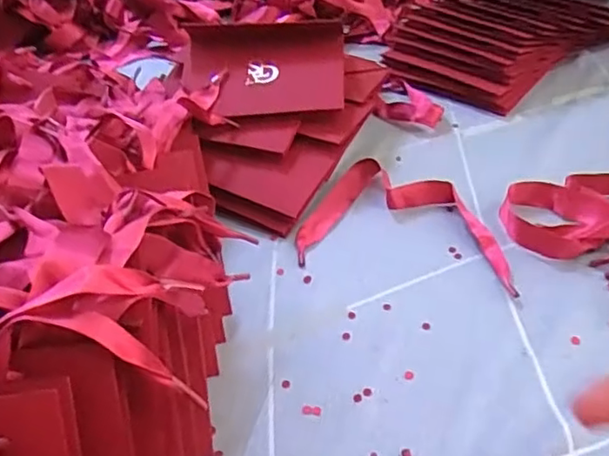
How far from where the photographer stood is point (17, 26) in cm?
77.8

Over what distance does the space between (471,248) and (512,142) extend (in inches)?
5.96

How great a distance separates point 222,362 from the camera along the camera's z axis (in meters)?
0.374

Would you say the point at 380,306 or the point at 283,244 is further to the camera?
the point at 283,244

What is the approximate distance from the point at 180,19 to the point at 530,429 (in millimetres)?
646

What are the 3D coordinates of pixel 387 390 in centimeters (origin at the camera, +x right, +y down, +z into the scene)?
(4.9, 9.5, 35.4)

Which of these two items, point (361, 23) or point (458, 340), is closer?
point (458, 340)

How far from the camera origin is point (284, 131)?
49.2 cm

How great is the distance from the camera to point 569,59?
0.643 metres

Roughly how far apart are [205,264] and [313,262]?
11.8 cm

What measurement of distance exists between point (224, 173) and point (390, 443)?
25.5cm

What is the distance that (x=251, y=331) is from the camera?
39.3cm

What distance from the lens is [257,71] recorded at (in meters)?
0.528

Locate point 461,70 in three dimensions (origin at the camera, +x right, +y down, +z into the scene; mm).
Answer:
(153, -153, 589)

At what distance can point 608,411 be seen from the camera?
207 mm

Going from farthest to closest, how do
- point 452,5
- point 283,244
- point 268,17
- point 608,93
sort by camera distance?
point 268,17
point 452,5
point 608,93
point 283,244

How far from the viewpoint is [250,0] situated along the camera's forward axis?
2.578ft

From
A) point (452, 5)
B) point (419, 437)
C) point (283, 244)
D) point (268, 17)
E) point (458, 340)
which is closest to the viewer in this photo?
point (419, 437)

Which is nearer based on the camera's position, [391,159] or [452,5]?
[391,159]

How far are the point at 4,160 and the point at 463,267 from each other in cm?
31.0

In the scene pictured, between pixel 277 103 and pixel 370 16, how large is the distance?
0.296 metres

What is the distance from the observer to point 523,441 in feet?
1.060

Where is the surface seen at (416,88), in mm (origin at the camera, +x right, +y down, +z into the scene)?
(114, -142, 615)
